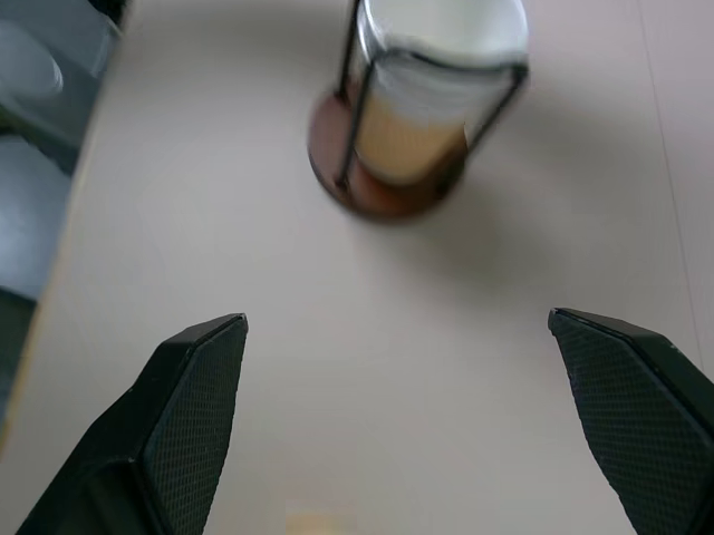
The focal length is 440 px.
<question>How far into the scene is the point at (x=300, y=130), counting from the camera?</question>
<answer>26.9 centimetres</answer>
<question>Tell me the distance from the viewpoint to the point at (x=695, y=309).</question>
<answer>28.7 centimetres</answer>
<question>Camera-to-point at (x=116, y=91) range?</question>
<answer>25.7 centimetres</answer>
